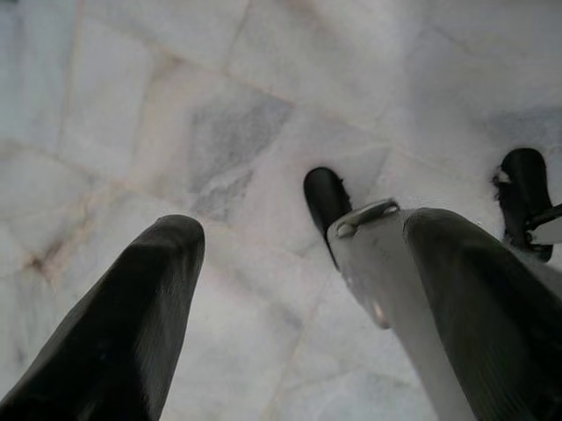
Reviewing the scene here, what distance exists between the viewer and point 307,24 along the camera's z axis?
57.4cm

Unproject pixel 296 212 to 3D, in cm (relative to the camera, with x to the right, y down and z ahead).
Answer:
(1.9, 0.2, 63.2)

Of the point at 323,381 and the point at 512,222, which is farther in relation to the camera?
the point at 323,381

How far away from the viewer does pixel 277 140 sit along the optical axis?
61.3 cm

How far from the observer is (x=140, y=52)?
23.79 inches

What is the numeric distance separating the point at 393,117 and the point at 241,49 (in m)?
0.273

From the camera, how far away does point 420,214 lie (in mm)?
103

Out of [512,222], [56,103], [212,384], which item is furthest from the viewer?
[212,384]

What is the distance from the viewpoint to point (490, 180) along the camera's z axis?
596mm

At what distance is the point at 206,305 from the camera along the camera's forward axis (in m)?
0.682

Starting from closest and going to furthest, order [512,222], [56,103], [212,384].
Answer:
[512,222], [56,103], [212,384]

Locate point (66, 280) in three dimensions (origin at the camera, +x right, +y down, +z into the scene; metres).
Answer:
(-0.434, 0.136, 0.710)

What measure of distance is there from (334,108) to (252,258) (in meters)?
0.298

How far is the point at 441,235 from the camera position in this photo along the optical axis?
8.6cm

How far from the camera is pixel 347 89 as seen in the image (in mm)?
588

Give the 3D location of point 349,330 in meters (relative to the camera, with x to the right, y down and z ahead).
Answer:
(0.118, 0.217, 0.659)

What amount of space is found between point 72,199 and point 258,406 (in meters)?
0.538

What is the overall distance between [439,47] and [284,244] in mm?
409

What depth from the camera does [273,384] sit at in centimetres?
70.2

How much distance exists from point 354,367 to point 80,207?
0.594 m

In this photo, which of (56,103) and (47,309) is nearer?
(56,103)

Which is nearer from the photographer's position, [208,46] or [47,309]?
[208,46]

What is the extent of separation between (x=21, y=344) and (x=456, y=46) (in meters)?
1.001
